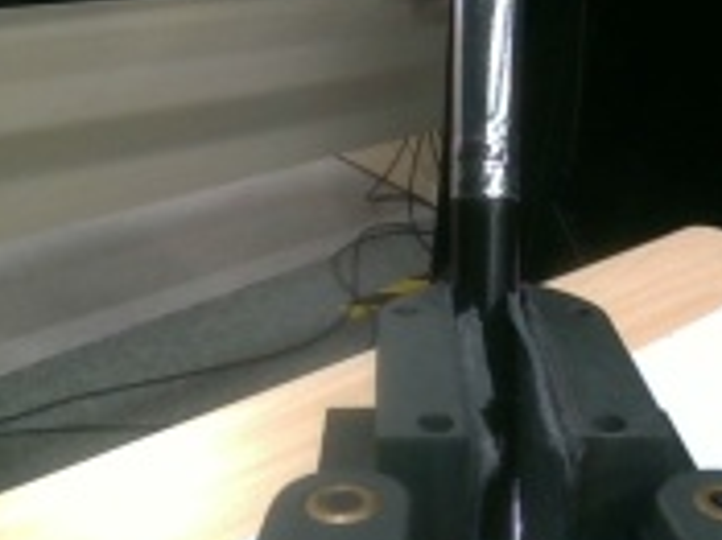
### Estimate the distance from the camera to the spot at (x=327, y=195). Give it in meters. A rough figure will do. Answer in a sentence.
The camera sees the spot at (x=327, y=195) at a depth of 2.2 metres.

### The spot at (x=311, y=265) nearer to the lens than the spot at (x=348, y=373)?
no

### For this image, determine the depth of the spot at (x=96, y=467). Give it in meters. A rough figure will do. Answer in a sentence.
Looking through the camera, the spot at (x=96, y=467) is about 0.4 metres away.

